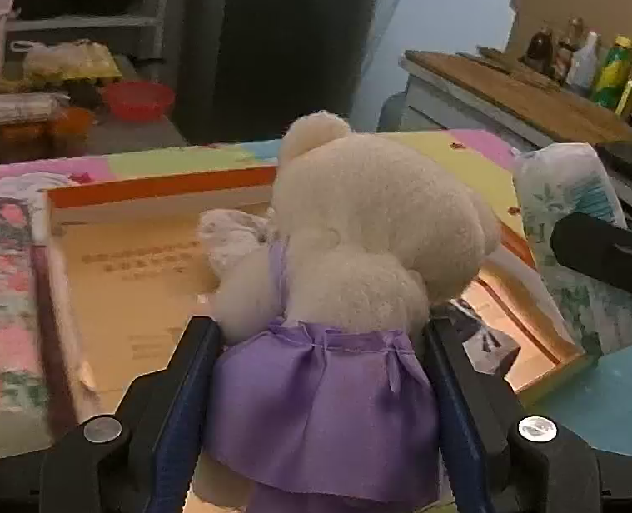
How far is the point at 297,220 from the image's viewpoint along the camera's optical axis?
120mm

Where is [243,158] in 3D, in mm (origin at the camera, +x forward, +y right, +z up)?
(448, -65, 86)

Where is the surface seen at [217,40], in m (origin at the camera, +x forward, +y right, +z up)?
(1.817, -0.381, 0.817)

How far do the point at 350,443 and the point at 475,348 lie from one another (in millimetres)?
173

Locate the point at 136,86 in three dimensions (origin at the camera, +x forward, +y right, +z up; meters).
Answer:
(1.213, -0.466, 0.427)

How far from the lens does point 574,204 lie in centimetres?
15.6

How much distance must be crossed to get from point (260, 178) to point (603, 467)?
31.9 cm

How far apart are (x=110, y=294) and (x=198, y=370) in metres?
0.198

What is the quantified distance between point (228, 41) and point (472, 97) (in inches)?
43.28

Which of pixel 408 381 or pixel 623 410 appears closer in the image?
pixel 408 381

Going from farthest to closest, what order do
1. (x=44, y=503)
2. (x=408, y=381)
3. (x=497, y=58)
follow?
(x=497, y=58) > (x=408, y=381) > (x=44, y=503)

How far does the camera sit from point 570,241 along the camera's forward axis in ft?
0.513

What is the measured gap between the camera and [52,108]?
853 mm

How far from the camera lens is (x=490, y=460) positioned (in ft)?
0.241

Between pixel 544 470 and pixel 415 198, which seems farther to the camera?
pixel 415 198

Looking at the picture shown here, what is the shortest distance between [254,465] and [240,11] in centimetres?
195.1

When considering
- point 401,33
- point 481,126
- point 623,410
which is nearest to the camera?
point 623,410

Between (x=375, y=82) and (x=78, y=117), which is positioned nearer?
(x=78, y=117)

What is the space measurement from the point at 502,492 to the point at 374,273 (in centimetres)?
5.4

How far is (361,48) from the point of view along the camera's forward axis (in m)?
2.200

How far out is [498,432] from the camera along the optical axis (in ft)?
0.259

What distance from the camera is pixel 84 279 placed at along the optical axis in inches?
10.94

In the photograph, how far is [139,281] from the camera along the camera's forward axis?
286 millimetres
